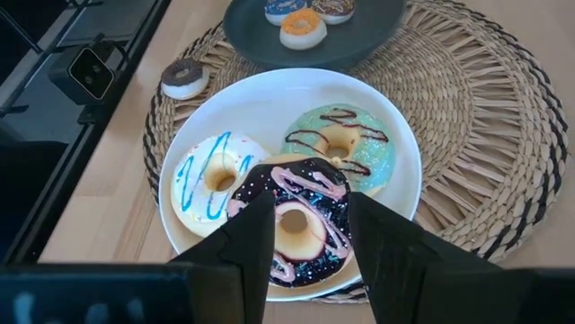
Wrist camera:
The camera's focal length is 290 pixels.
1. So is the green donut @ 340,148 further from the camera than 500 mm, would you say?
No.
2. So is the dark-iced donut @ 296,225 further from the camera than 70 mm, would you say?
Yes.
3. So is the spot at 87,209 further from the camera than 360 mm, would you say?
No.
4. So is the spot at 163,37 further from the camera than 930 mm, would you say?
No.
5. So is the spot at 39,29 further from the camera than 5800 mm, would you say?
No.
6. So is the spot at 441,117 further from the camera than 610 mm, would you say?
No.
